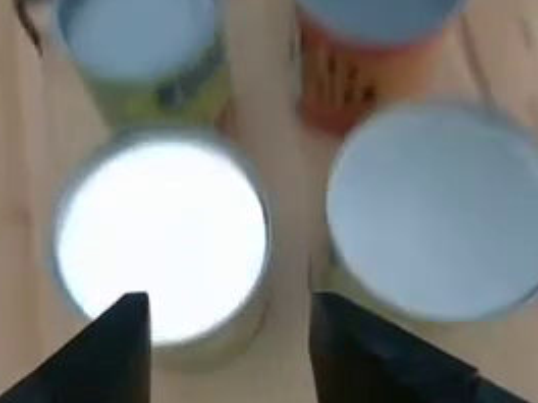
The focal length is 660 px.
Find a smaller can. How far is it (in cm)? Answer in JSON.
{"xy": [137, 9], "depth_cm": 24.9}
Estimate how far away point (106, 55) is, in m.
0.242
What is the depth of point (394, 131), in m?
0.201
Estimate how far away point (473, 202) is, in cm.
19.2
